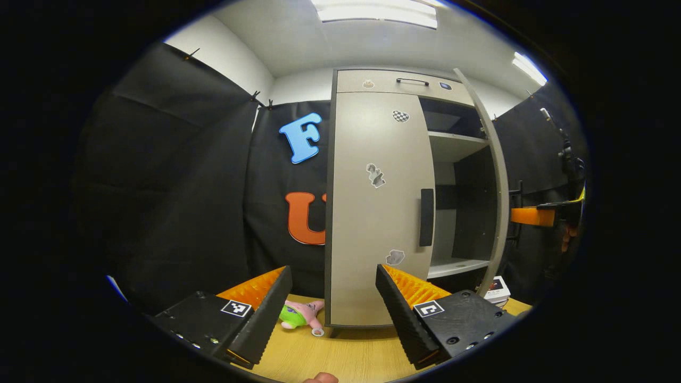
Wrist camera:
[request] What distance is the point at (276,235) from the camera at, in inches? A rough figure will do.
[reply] around 30 inches
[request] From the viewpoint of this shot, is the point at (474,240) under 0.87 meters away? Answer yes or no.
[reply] yes
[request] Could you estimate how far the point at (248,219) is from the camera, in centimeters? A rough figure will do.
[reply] around 77 centimeters
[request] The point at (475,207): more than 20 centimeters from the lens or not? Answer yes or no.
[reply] yes
